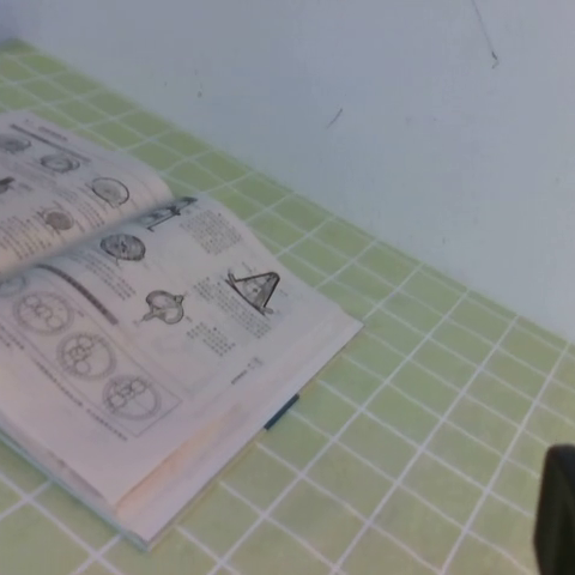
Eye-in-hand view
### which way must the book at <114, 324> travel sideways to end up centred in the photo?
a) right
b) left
a

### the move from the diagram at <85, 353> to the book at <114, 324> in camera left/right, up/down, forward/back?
1.0 centimeters to the right, 1.7 centimeters up and 2.6 centimeters forward.

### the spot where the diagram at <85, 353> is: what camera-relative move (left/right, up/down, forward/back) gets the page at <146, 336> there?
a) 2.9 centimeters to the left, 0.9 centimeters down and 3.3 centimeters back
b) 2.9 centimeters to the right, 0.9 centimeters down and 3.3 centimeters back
a

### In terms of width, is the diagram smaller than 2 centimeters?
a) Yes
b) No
b

